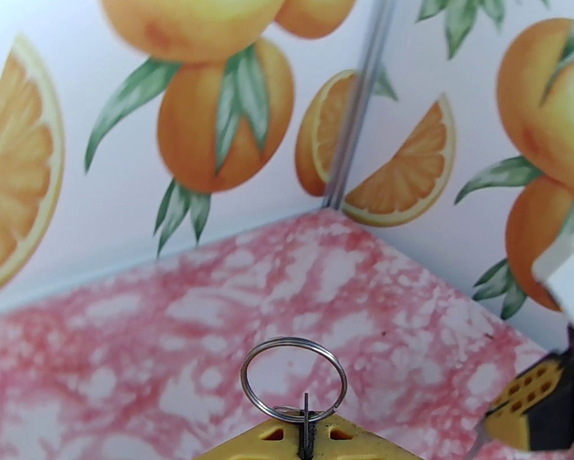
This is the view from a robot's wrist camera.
depth of the spot at [379, 102] relative to the spot at [442, 69], how much more
I need it in cm. A rough figure will do.
~12cm
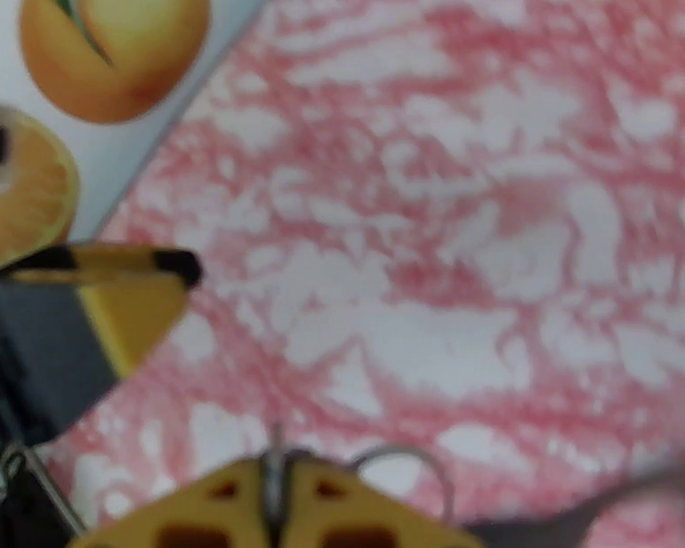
depth of the spot at [111, 486] relative to the spot at [616, 221], how much more
I need it in cm. A rough figure will do.
~10cm
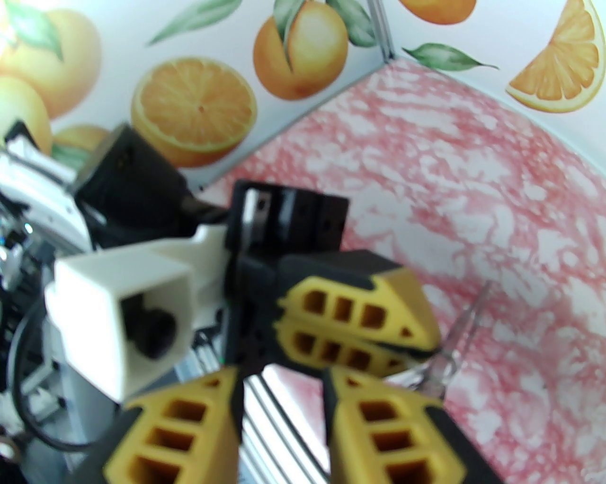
depth of the spot at [234, 141] relative to the spot at [317, 346], how much more
I need it in cm. A rough figure will do.
~64cm
